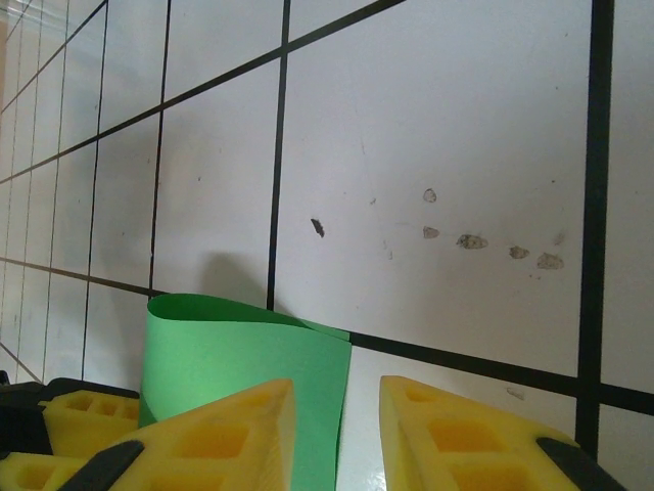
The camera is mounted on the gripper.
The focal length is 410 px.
the green sheet at [212, 348] L/R: left
depth to the green sheet at [212, 348] (inches): 5
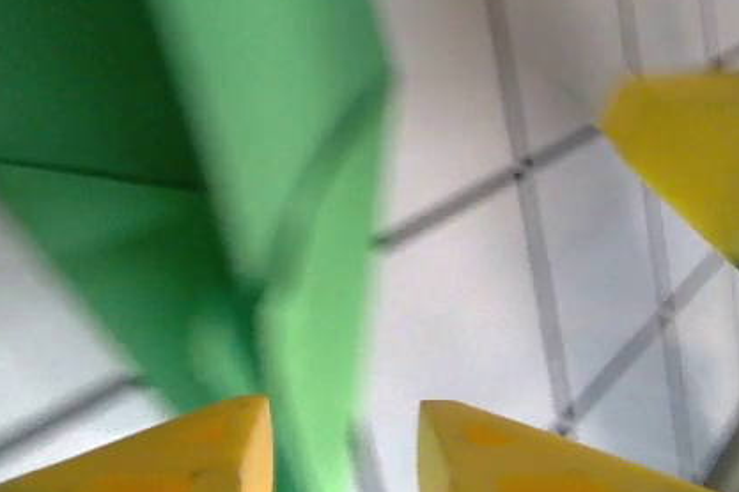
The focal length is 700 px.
the green paper at [176, 130] L/R: left
depth to the green paper at [176, 130] (inches): 6
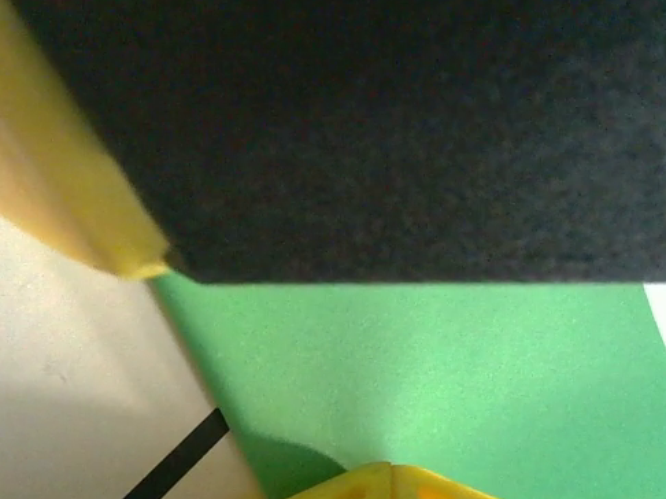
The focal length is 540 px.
the green sheet at [535, 394] L/R: right
depth to the green sheet at [535, 394] (inches): 5
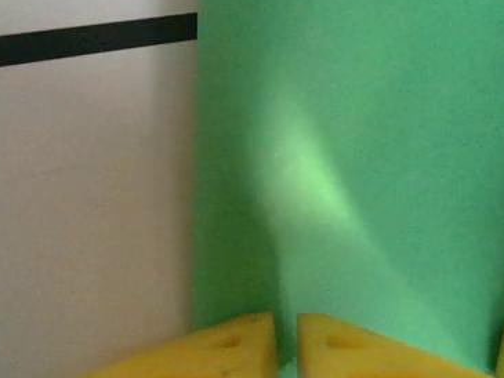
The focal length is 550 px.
the thin bright green paper sheet at [383, 109] L/R: right
depth to the thin bright green paper sheet at [383, 109] (inches): 4
